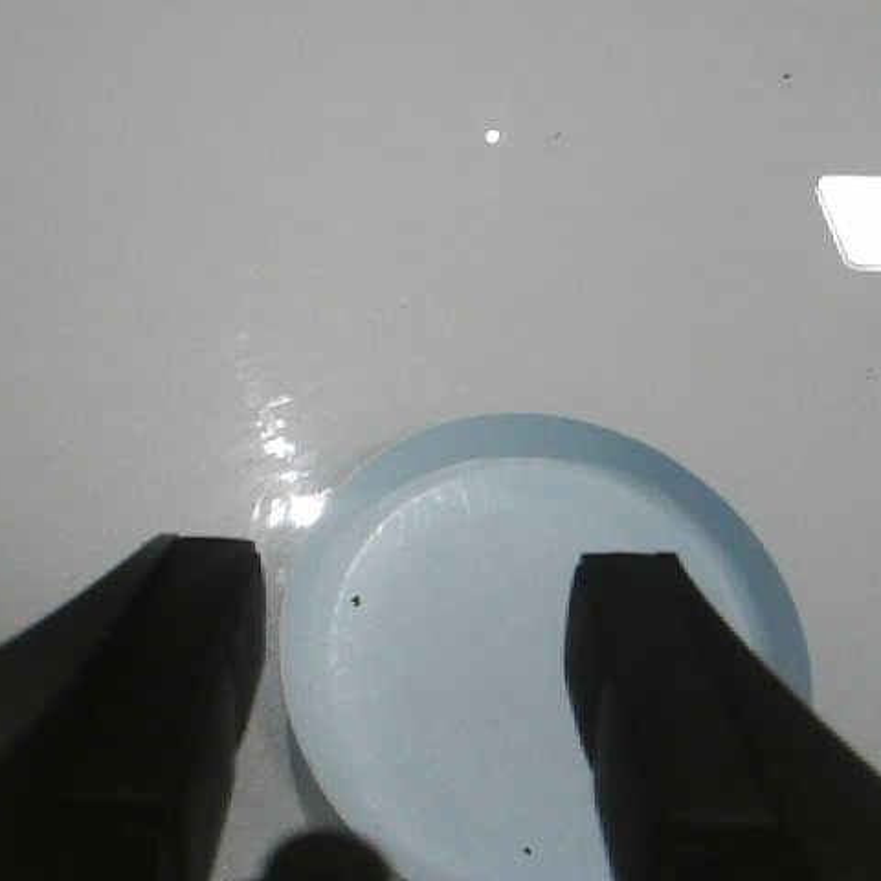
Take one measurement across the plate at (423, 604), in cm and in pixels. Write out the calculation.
Actual span ≈ 18.7 cm
Opposite edges: (337, 810), (697, 477)
Apparent span = √((697 − 337)² + (810 − 477)²) = 490 px
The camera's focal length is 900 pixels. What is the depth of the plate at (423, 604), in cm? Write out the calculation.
Depth = focal length × actual span / apparent span = 900 × 18.7 / 490 = 34.3 cm
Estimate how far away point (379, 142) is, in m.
0.512
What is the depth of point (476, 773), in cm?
30.7
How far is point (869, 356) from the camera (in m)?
0.431
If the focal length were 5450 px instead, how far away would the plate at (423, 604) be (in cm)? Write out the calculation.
Depth = focal length × actual span / apparent span = 5450 × 18.7 / 490 = 208.0 cm
